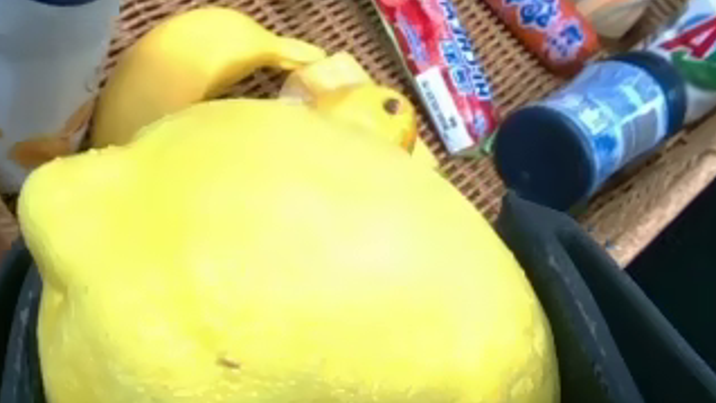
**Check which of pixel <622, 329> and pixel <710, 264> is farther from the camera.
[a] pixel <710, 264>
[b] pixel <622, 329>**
[a]

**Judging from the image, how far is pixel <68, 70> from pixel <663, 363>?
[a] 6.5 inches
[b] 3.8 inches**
[a]

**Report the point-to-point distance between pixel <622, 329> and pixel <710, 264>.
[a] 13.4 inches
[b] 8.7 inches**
[a]

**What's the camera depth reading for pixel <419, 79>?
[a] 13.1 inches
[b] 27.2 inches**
[a]

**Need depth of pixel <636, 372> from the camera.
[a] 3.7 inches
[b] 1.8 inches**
[a]

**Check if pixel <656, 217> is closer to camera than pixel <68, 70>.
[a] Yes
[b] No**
[b]

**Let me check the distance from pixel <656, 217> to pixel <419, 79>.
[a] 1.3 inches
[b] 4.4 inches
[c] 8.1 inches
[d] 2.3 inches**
[b]

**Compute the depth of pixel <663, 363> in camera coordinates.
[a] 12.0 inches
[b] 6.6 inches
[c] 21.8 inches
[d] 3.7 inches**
[d]

